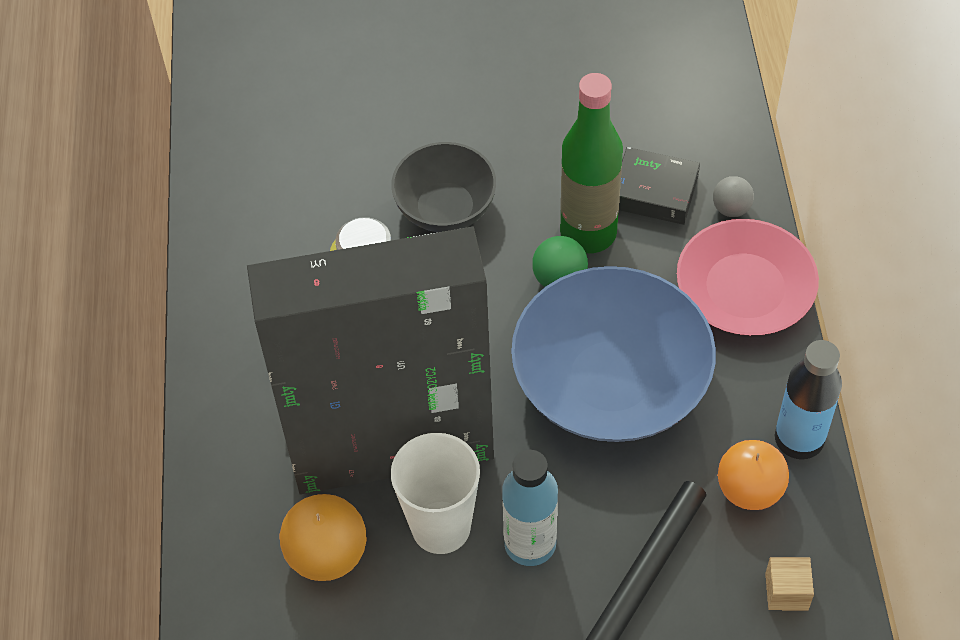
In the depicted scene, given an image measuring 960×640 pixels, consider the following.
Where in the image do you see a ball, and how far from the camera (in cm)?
(733,196), 171.7 cm

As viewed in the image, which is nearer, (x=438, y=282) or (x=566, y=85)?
(x=438, y=282)

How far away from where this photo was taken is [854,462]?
8.300ft

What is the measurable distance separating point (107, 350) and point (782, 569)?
35.78 inches

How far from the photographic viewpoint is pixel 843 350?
8.389 ft

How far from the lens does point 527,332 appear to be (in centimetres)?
163.6

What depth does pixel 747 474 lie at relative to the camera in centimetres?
152.1

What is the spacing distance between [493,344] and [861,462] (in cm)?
102.3

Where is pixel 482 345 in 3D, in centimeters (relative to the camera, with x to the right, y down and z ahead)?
(0.2, 2.2, 142.5)

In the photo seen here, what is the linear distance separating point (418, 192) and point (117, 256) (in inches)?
21.06

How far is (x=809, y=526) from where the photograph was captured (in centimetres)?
155.3

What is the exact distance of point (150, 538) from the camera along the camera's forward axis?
2183 millimetres

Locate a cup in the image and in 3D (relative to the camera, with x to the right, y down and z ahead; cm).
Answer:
[437, 485], at (-4.0, 15.5, 155.2)

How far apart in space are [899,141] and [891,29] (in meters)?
0.145

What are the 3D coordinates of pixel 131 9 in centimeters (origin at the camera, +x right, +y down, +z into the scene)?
(-50.2, -44.7, 238.9)

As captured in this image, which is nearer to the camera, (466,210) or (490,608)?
(490,608)

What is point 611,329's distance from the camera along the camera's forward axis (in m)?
1.671

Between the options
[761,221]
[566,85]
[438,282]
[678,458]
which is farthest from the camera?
[566,85]

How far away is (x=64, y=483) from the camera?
1728mm
